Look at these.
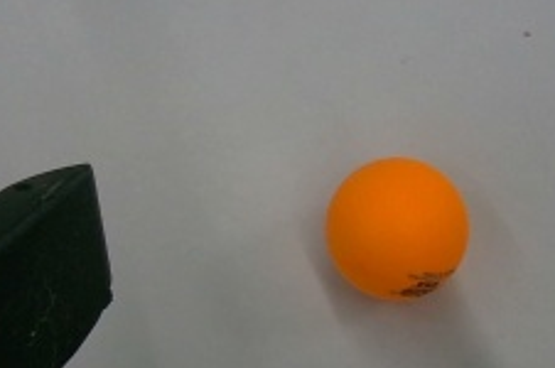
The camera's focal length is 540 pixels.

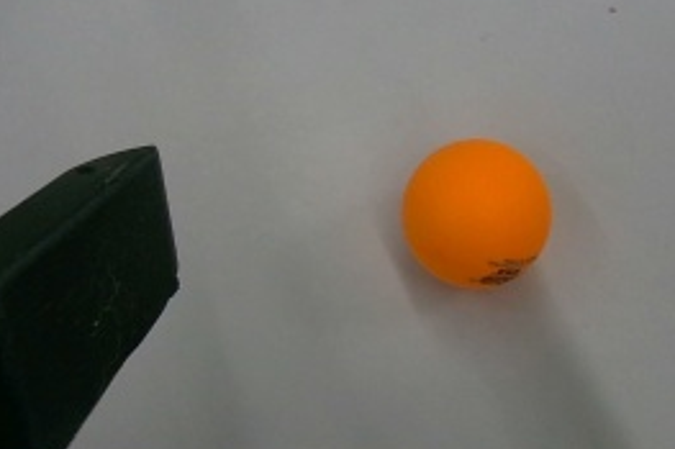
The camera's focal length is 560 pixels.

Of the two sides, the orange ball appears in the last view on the right.
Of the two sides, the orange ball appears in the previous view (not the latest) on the right.
